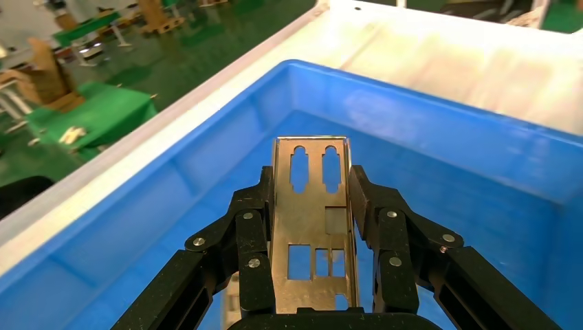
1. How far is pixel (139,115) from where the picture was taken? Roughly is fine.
About 2.0 m
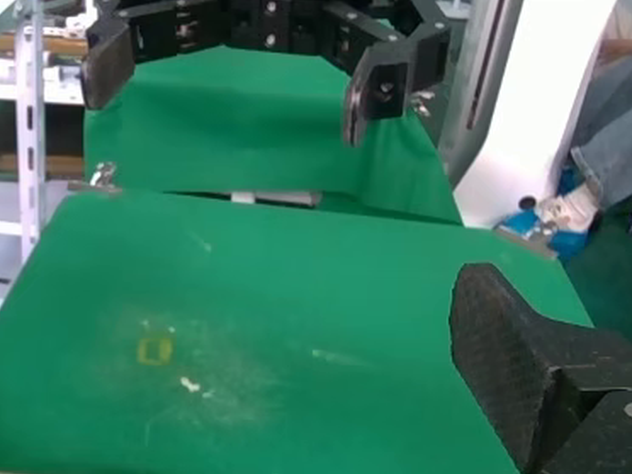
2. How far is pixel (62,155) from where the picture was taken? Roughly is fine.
About 1.7 m
